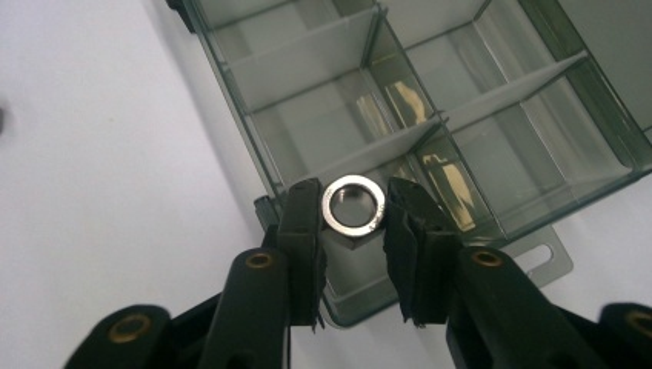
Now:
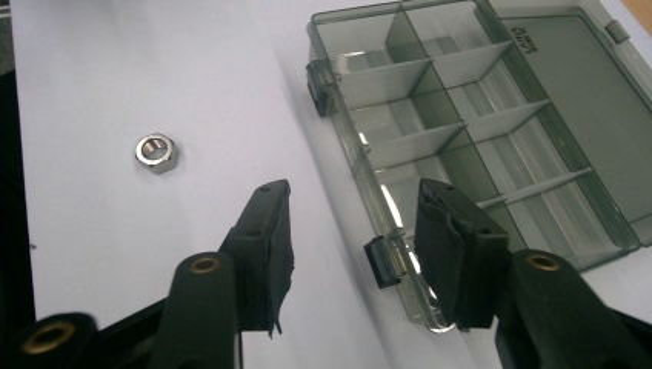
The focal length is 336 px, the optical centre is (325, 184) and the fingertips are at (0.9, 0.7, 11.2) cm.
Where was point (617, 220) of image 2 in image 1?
[626, 129]
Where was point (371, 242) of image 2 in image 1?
[261, 199]
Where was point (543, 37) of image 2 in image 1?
out of view
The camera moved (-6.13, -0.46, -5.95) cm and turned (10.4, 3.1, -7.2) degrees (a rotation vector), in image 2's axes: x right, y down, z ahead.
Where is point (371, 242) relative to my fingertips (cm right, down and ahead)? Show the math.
Same point in image 1: (261, 199)
Lens distortion: small
Corrected for the turn = (261, 199) rotated by (-10.4, -3.1, 7.2) degrees = (235, 252)
Disparity in x = 235 - 371 = -136 px
Pixels from centre = 235 - 325 = -90 px
Depth = (focal length × move right - pixels from centre × move ahead) / disparity = (336 × (-6.13) - (-90) × (-5.95)) / (-136) = (-2059.68 - 535.5) / (-136) = -2595.18 / (-136) = 19.1 cm
Right of the camera = (x - centre x) × depth / focal length = (371 - 325) × 19.1 / 336 = 2.6 cm
Down from the camera = (y - centre y) × depth / focal length = (242 - 184) × 19.1 / 336 = 3.3 cm
Offset = (right, down, depth) - fingertips = (2.6, 3.3, 19.1) - (0.9, 0.7, 11.2) = (1.7, 2.6, 7.9) cm
Would the fingertips close on that exact spot? no
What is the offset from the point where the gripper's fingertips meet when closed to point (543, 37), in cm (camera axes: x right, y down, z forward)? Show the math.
Same point in image 1: out of view, so can't triangulate
Depth ≈ 27.2 cm
Right of the camera ≈ 17.9 cm
Down from the camera ≈ -12.0 cm
Offset = (right, down, depth) - fingertips = (17.9, -12.0, 27.2) - (0.9, 0.7, 11.2) = (17.0, -12.7, 16.0) cm
Would the fingertips close on that exact spot? no
